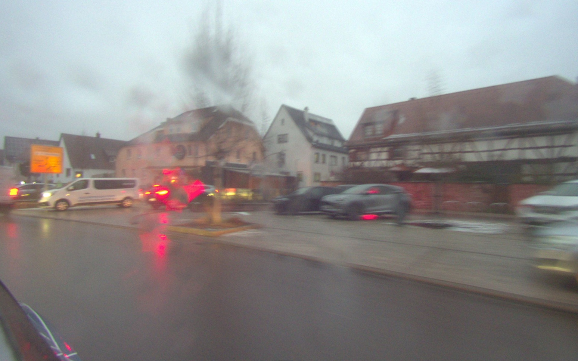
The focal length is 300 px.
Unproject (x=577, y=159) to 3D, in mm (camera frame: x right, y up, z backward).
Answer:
(19835, 1338, -20310)

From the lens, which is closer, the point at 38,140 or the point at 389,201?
the point at 389,201

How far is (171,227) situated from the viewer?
11.0 meters

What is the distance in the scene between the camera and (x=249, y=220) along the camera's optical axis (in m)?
13.0

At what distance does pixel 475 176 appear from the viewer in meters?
19.7

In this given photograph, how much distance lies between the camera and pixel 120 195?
19.7 meters

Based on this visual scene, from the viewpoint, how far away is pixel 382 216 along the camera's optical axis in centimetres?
1290

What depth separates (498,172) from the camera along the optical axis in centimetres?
2337

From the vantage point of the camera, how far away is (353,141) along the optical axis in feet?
108

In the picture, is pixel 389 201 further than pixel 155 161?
No

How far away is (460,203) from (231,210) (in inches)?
564

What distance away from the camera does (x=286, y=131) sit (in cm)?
4521

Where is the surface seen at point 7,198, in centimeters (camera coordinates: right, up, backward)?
(-1318, -87, -1432)

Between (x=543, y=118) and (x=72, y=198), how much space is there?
32.6 meters

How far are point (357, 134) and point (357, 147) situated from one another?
2.69 m

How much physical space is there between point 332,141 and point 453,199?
99.1 ft

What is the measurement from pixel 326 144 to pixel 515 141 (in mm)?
26780

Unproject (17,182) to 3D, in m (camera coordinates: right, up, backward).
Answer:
(-13.00, -0.15, -14.62)

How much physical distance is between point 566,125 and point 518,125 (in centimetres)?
275

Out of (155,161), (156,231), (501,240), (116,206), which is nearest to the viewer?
(501,240)

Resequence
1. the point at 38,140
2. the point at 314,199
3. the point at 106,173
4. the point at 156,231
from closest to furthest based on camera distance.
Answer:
the point at 156,231
the point at 314,199
the point at 106,173
the point at 38,140

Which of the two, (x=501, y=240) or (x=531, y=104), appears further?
(x=531, y=104)

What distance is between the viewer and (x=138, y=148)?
3927 centimetres
